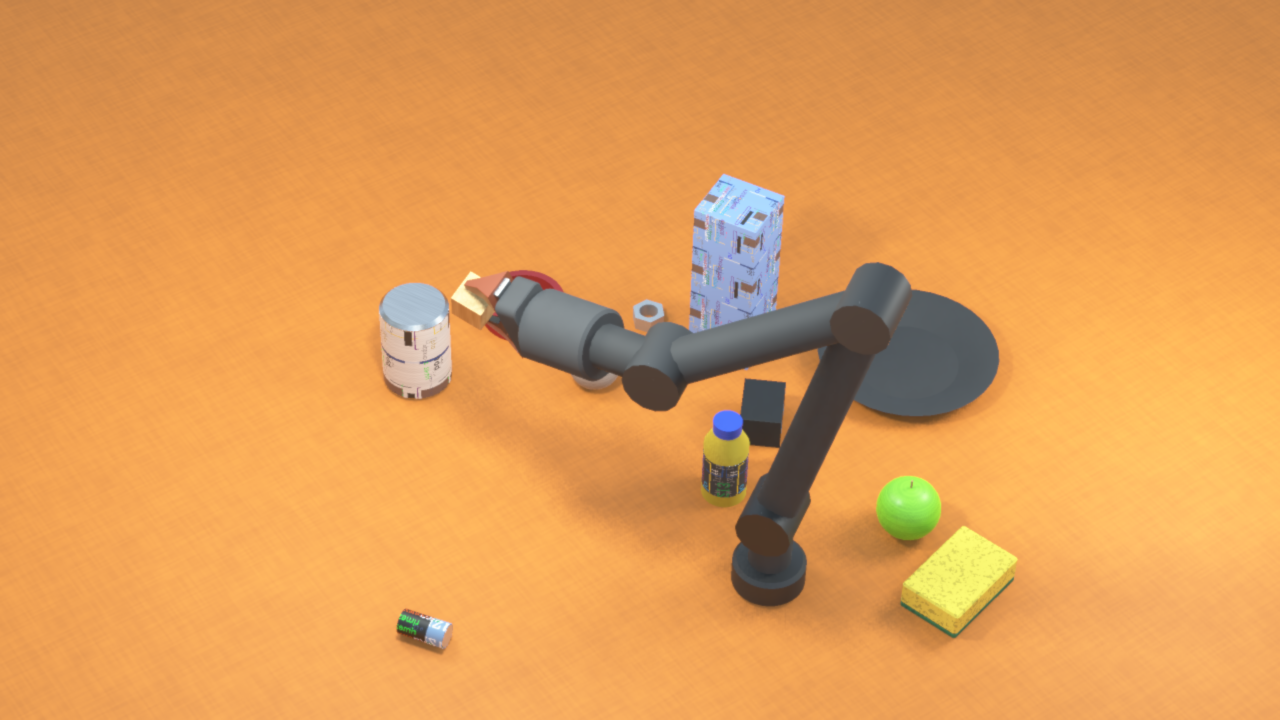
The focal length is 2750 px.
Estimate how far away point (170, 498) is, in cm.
285.5
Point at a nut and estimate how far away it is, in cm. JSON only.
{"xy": [645, 311], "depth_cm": 305.9}
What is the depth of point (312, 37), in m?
3.407
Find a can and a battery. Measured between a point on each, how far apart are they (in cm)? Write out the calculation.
Can: at (415, 340), depth: about 289.7 cm
Battery: at (424, 628), depth: about 270.7 cm
Offset in the image plane: about 28.6 cm
Depth offset = 289.7 - 270.7 = 19.0 cm
Distance = sqrt(offset in the image plane^2 + depth offset^2) = sqrt(28.6^2 + 19.0^2) = 34.3 cm
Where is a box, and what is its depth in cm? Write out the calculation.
Location: (763, 411)
Opposite edges: (758, 445), (765, 380)
Apparent size = sqrt((765 - 758)^2 + (445 - 380)^2) = 65 px
Real size: about 7.1 cm
Depth = focal length * real size / apparent size = 2750 * 7.1 / 65 = 300.4 cm
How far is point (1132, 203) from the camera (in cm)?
321.5
